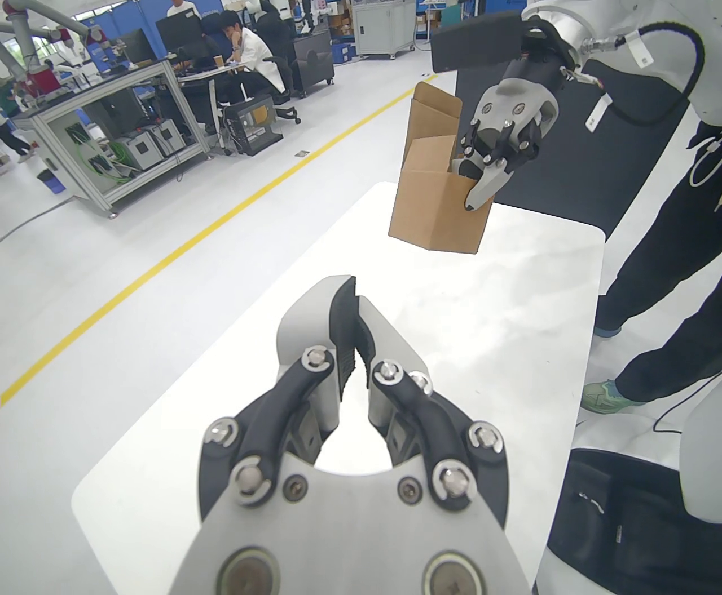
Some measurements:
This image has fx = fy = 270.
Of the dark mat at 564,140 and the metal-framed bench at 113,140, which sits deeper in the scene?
The metal-framed bench
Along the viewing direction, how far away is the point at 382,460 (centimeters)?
Approximately 37.0 centimeters
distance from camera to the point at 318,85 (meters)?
Approximately 4.296 meters
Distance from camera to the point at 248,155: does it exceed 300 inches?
No
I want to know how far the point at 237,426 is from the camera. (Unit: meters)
Approximately 0.073 meters
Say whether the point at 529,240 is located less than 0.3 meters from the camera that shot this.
No
